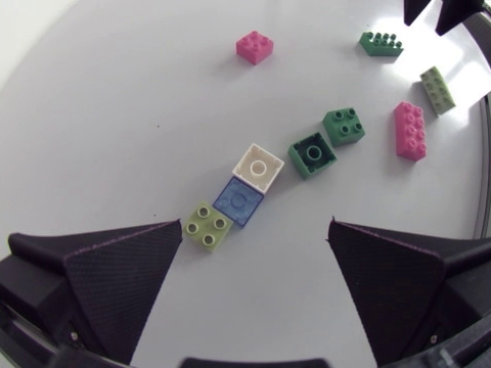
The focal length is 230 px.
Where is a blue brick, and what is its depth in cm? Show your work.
Position in the image: (238, 200)
Endpoints: (222, 190), (253, 212)
Apparent size = sqrt((253 - 222)**2 + (212 - 190)**2) = 38 px
Real size ~ 3.1 cm
Distance from the camera = focal length * real size / apparent size = 230 * 3.1 / 38 = 18.8 cm
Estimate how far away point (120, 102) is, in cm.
23.4
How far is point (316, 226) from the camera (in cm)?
19.8
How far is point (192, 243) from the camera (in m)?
0.19
